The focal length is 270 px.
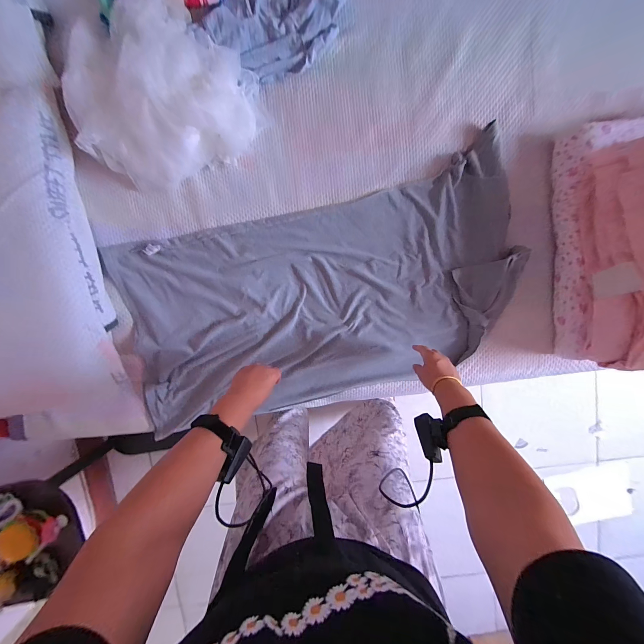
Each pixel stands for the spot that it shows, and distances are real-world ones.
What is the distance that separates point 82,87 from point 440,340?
38.39 inches

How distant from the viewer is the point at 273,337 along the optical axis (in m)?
0.71

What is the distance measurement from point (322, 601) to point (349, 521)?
1.094 ft

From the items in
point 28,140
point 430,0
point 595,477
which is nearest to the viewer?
point 28,140

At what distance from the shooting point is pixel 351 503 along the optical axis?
57.2cm

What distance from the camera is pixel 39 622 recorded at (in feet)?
0.66

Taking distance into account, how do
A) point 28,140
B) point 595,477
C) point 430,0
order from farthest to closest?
point 595,477, point 430,0, point 28,140

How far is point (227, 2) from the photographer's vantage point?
2.003ft

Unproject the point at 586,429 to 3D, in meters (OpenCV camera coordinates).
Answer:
(1.268, 0.514, 1.303)

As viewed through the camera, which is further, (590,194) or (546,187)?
(546,187)

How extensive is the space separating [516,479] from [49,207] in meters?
0.96

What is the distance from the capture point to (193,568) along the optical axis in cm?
49.0

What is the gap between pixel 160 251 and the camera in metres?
0.69

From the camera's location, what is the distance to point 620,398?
1268mm

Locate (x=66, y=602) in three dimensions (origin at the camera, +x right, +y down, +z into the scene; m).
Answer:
(-0.202, 0.222, 0.215)

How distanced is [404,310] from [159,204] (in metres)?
0.68

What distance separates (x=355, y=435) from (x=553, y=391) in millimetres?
1055

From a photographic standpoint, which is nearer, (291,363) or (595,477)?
(291,363)

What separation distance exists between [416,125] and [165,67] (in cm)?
57.2

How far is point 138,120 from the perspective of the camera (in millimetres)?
570

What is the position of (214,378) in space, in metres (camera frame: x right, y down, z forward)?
(-0.285, 0.151, 0.721)

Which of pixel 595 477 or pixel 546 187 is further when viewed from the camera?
pixel 595 477

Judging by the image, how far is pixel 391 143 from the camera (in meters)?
0.68
